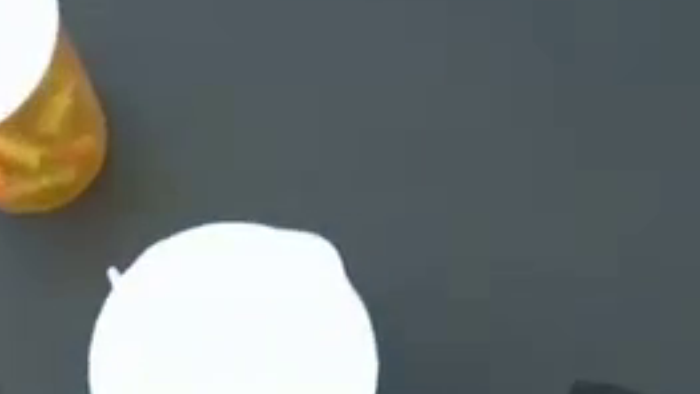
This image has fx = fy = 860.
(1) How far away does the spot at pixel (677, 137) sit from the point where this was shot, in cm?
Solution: 22.7 centimeters
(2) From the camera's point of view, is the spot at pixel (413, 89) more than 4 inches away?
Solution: yes
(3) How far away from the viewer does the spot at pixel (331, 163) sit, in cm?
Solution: 21.9 centimeters
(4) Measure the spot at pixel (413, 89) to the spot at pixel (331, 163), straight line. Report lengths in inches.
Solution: 1.1 inches
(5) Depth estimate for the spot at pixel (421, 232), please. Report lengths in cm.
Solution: 21.5 centimeters
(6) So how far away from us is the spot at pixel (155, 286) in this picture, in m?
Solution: 0.124 meters
